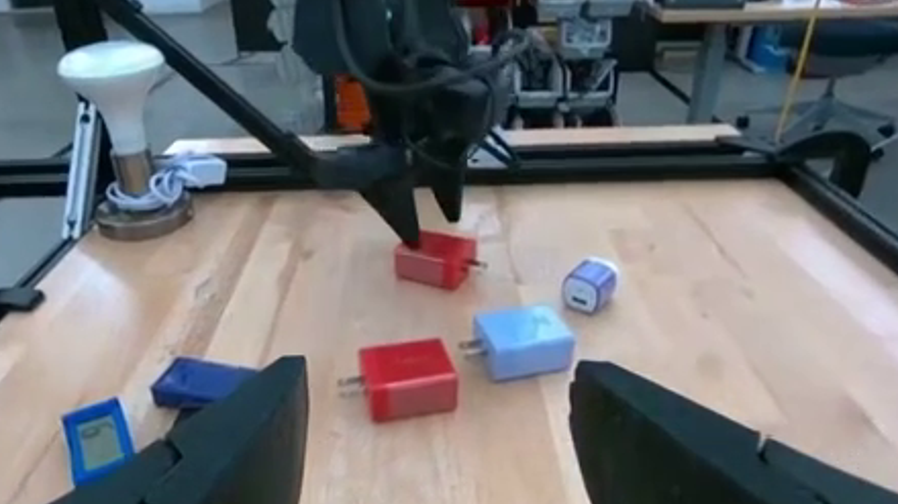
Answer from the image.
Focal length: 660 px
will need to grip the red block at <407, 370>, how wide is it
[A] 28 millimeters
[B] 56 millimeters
B

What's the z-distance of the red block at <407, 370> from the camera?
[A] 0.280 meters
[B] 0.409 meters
B

